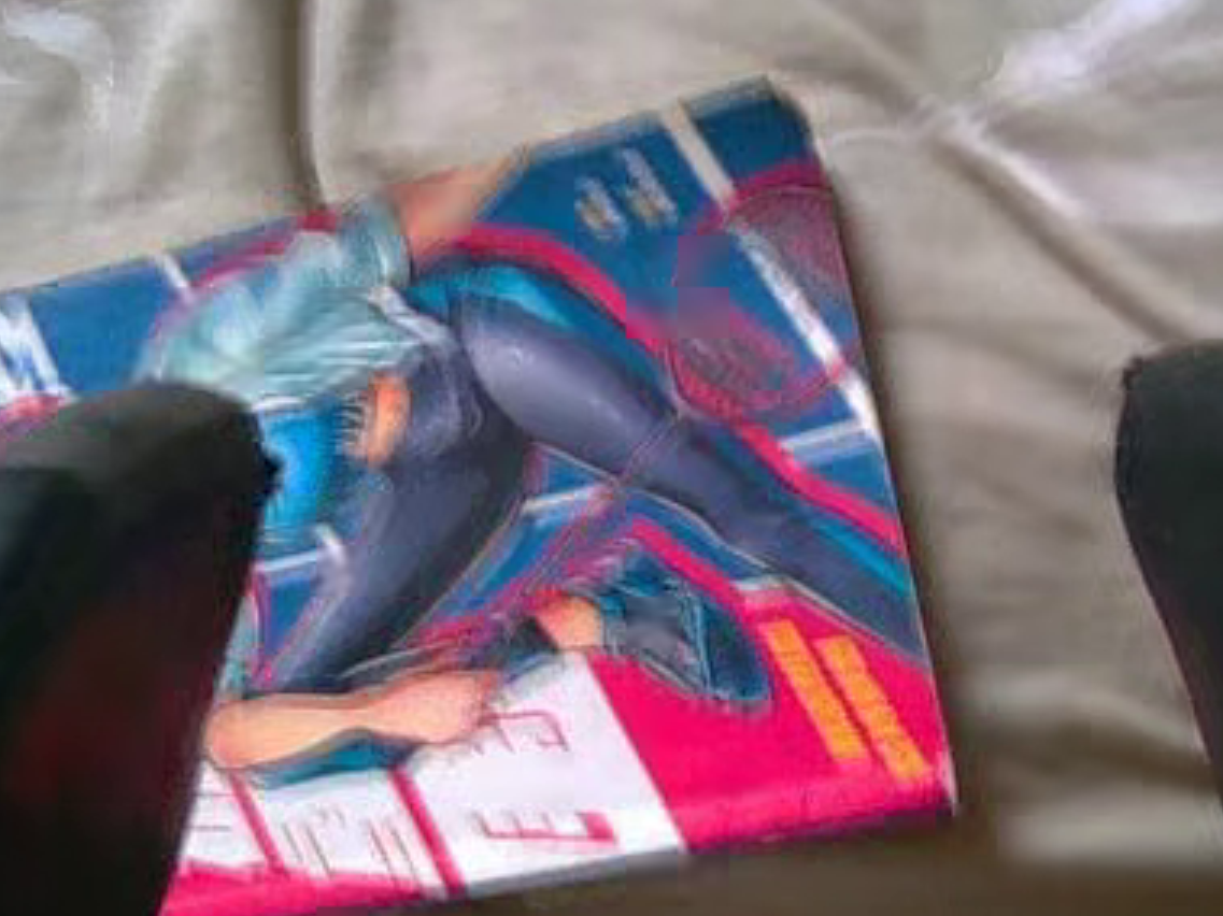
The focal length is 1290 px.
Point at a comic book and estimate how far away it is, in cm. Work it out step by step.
Location: (582, 624)
Endpoints: (345, 207), (490, 891)
Size in the image = sqrt((490 - 345)^2 + (891 - 207)^2) = 699 px
True size: about 15.0 cm
Depth = focal length * true size / size in the image = 1290 * 15.0 / 699 = 27.7 cm
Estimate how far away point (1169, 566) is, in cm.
9.3
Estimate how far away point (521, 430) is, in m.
0.27
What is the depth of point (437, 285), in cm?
27.6
